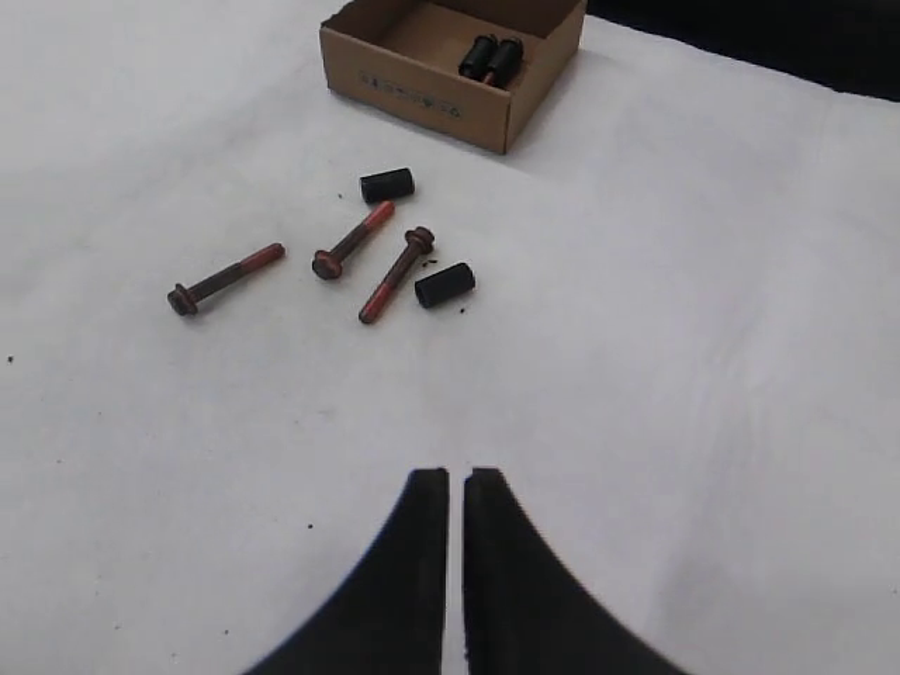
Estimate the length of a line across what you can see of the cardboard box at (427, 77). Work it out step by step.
Physical span ≈ 18.3 cm
Edge pixels: (325, 77), (560, 77)
Apparent span = 560 - 325 = 235 px
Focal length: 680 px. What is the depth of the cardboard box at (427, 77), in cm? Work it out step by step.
Depth = focal length × physical span / apparent span = 680 × 18.3 / 235 = 53.0 cm
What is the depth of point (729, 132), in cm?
51.7
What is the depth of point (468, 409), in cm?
38.2
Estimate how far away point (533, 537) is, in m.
0.09
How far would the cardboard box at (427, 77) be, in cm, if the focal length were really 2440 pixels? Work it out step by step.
Depth = focal length × physical span / apparent span = 2440 × 18.3 / 235 = 190.0 cm
